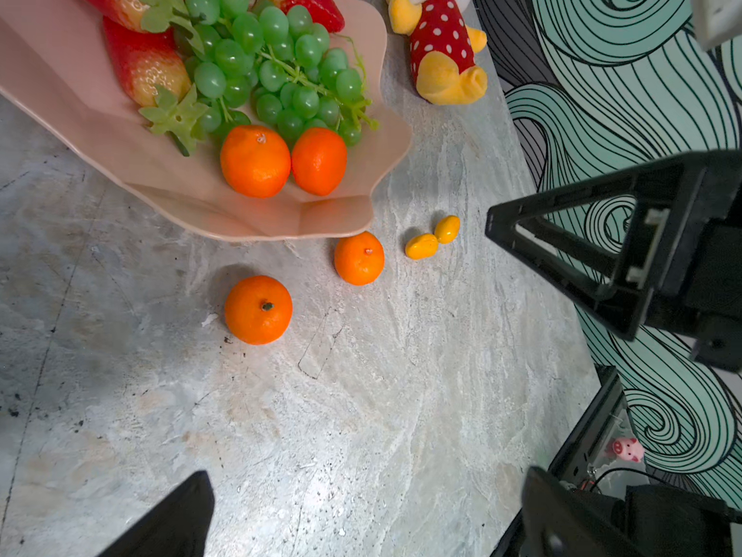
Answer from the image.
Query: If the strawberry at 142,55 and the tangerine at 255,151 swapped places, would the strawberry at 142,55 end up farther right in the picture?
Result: yes
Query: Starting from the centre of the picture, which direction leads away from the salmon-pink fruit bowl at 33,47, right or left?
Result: right
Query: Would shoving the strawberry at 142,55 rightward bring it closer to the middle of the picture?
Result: yes
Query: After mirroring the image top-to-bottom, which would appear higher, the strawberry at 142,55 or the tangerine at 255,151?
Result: the tangerine
